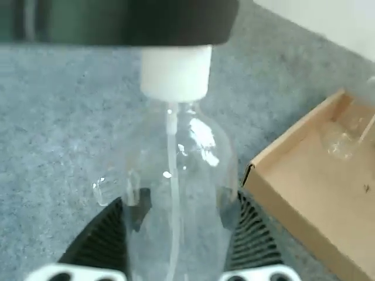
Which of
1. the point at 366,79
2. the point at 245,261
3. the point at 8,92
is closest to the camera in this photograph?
the point at 245,261

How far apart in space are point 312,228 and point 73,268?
179mm

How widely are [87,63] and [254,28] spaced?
271mm

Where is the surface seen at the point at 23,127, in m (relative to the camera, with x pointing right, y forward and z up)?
(-0.188, 0.292, 0.015)

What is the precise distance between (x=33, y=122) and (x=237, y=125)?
23.1cm

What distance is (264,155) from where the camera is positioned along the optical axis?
233mm

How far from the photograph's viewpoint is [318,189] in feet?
0.840

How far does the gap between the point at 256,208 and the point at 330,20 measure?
15.76 inches

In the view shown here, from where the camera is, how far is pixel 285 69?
0.376 metres

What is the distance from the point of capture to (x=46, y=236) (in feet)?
0.722

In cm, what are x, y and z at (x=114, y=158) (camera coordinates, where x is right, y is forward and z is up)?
(-8.1, 27.0, -1.9)

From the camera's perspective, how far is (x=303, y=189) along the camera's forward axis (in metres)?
0.256

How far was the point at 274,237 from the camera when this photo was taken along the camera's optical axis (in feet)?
0.292

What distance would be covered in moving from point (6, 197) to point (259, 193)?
22.7 centimetres

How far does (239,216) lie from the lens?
10.5cm

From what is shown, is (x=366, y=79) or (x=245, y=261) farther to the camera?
(x=366, y=79)

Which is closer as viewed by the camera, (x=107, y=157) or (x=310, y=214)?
(x=310, y=214)

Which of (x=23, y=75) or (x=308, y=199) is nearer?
(x=308, y=199)

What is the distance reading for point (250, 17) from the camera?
0.465 meters

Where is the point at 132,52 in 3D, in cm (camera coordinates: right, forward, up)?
(-9.0, 38.7, 12.9)

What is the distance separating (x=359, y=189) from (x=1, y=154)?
0.357 metres

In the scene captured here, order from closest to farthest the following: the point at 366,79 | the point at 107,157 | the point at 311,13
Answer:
the point at 107,157, the point at 366,79, the point at 311,13

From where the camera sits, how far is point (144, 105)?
32.0 cm
